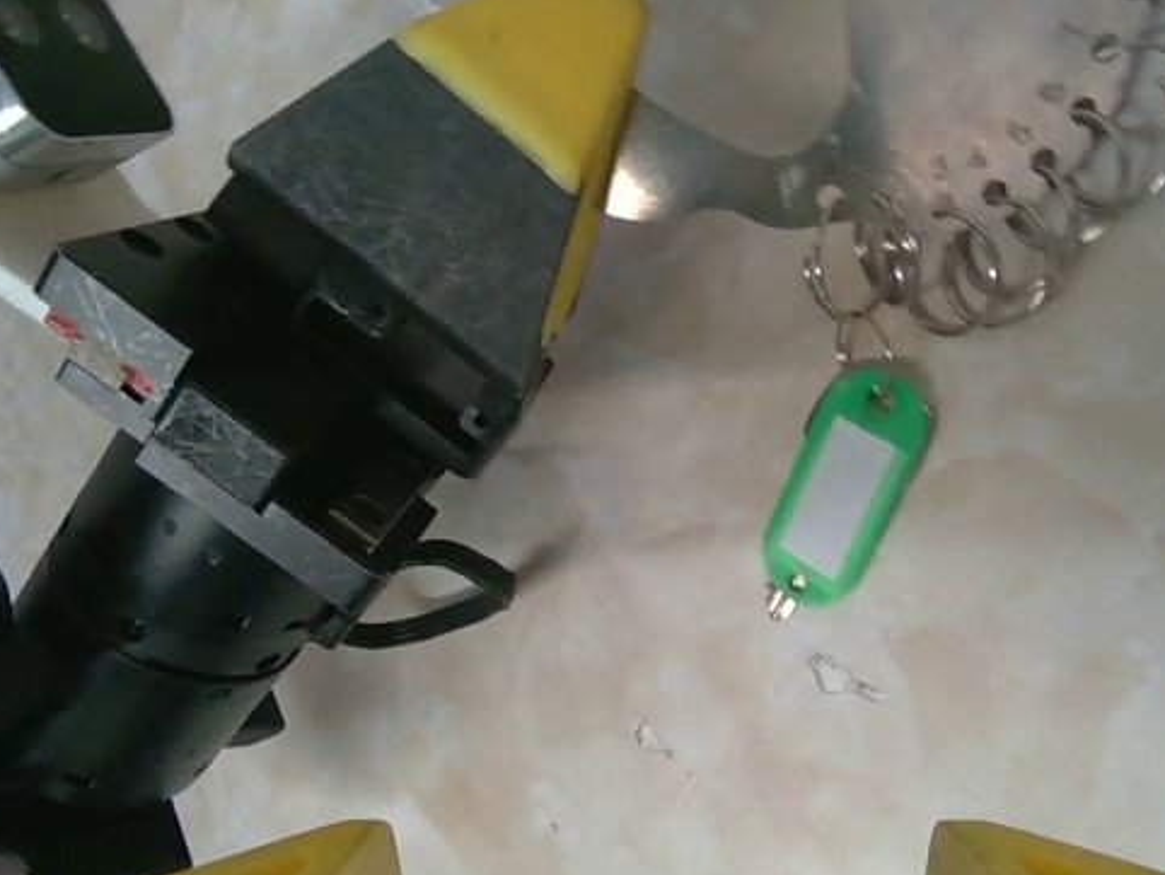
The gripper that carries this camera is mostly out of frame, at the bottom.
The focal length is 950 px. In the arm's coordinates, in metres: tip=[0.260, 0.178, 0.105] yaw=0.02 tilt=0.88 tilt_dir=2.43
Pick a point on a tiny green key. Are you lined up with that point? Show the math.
Tiny green key: at (868, 426)
Spot straight below the gripper: (1029, 748)
Offset right in the image: about -0.028 m
Offset up in the image: about 0.059 m
Image right, in the arm's axes = (cos(yaw), sin(yaw)) = (cos(0.02), sin(0.02)) = (1.000, 0.020)
Image up, in the arm's axes = (-sin(yaw), cos(yaw)) = (-0.020, 1.000)
Move = offset right * image right + offset up * image up = -0.028 * (1.000, 0.020) + 0.059 * (-0.020, 1.000) = (-0.029, 0.058) m
New position = tip + move = (0.260, 0.178) + (-0.029, 0.058) = (0.231, 0.236) m
Length of the move = sqrt((-0.029)^2 + 0.058^2) = 0.065 m
Lined up (within 0.02 m)? 0.065 >= 0.02, so no
